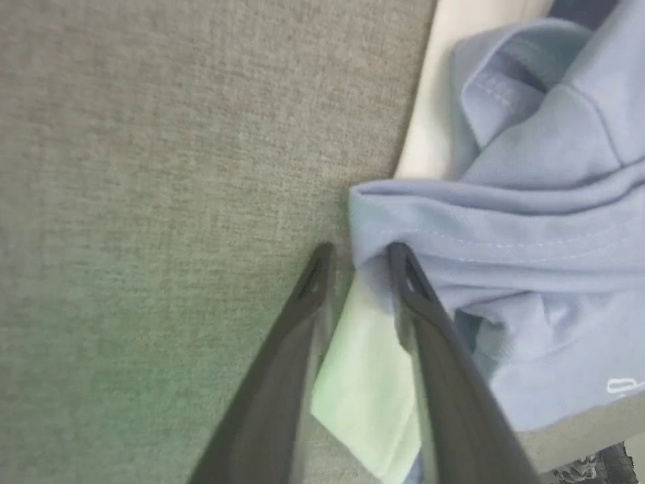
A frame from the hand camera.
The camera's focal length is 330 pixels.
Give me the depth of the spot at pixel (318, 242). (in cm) About 9.8 cm
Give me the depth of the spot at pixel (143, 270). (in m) About 0.086 m
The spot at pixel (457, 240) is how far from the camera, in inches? About 4.1 in
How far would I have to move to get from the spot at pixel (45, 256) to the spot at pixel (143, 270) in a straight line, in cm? About 2.1 cm
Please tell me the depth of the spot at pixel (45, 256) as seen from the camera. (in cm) About 8.0 cm
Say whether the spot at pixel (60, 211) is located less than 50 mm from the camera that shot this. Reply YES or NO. NO
